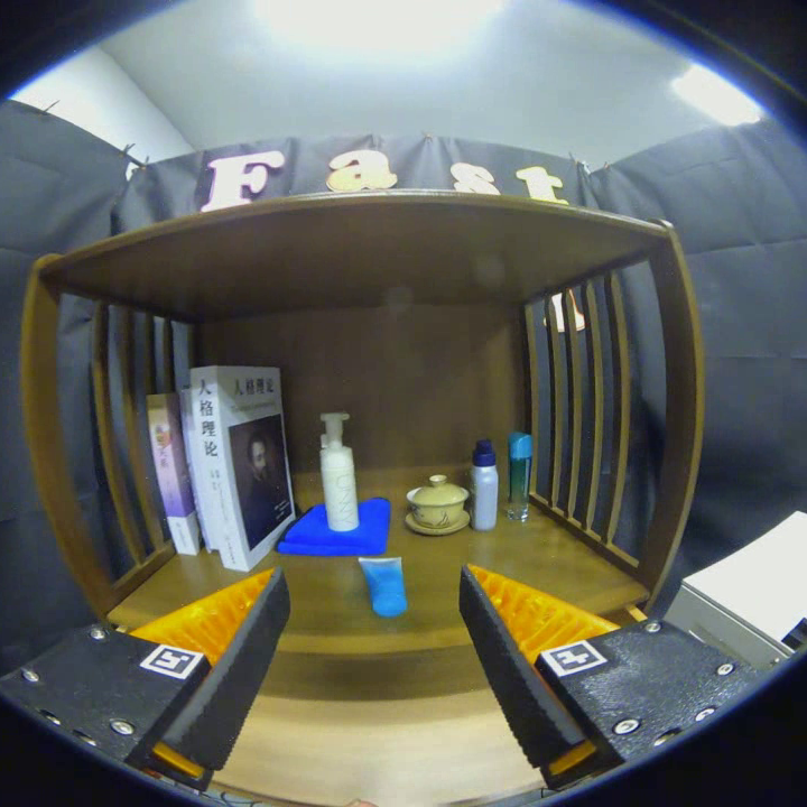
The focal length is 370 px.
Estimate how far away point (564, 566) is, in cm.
33.6
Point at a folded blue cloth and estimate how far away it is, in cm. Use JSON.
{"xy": [337, 544], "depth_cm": 42.8}
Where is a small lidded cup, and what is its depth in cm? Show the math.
Position in the image: (437, 501)
Edge pixels: (408, 505), (465, 505)
Size in pixels = 465 - 408 = 57 px
Real size ~ 7.4 cm
Distance from the camera = focal length * real size / size in pixels = 370 * 7.4 / 57 = 48.0 cm
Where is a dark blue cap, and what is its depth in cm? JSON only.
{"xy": [484, 452], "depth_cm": 45.5}
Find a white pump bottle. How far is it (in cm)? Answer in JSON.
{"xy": [337, 476], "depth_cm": 46.1}
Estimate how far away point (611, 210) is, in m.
0.944
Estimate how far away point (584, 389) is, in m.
0.408
